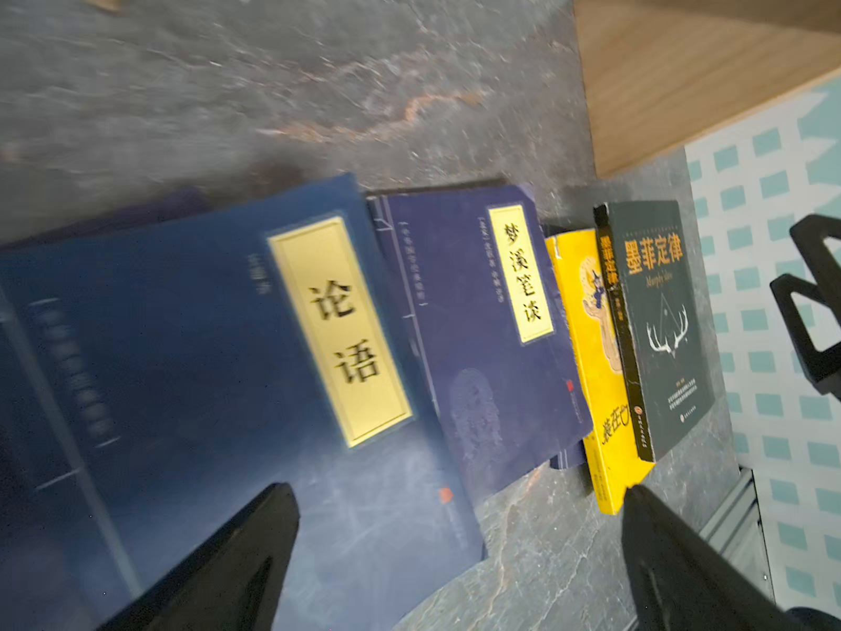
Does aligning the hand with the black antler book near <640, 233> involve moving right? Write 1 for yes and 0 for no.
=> 1
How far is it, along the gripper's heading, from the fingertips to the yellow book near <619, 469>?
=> 13.9 centimeters.
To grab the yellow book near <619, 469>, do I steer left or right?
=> Right.
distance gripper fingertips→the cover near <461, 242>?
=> 16.6 centimeters.
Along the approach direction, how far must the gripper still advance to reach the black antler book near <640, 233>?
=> 25.3 centimeters.
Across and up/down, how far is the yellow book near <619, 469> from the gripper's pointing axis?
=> 13.6 centimeters right / 15.5 centimeters down.
